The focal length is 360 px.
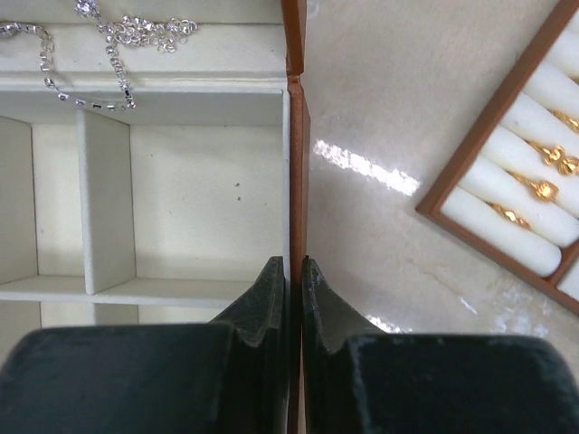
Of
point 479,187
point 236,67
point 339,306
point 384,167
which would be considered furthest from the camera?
point 384,167

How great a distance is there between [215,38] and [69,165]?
0.375 feet

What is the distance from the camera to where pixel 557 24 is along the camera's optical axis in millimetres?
145

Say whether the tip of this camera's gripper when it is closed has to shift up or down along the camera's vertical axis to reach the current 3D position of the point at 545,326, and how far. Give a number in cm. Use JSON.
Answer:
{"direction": "down", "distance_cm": 3.4}

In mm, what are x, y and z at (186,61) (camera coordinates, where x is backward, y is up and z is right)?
(-118, 54, -37)

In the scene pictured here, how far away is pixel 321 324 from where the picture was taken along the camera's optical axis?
0.08m

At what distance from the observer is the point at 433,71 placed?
0.17m

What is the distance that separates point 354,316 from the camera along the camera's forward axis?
3.38 inches

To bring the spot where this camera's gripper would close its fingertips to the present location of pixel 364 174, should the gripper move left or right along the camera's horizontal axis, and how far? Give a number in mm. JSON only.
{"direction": "right", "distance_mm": 35}

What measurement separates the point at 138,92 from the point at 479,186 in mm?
139

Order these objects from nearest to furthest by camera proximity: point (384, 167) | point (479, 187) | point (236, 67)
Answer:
point (236, 67) → point (479, 187) → point (384, 167)

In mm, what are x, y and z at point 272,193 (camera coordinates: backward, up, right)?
(-175, 14, -12)

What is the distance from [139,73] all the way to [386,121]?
0.363 feet

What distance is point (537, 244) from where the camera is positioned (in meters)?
0.15

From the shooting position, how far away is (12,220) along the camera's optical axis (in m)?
0.17

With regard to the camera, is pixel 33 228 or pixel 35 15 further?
pixel 33 228

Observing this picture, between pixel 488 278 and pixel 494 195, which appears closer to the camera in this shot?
pixel 494 195

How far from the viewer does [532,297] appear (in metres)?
0.17

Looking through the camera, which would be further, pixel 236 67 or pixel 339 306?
pixel 236 67

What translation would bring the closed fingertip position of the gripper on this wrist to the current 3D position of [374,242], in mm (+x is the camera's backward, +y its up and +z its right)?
(-29, 8, 40)

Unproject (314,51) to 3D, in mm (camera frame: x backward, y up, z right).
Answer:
(-172, 83, 9)

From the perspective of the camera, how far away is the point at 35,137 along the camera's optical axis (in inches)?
7.03

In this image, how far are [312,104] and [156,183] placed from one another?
0.09 m

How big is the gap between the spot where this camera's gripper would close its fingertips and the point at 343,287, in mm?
44

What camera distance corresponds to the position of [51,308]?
0.19 m

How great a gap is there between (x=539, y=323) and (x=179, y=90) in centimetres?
19.5

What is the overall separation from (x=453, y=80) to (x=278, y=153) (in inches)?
3.58
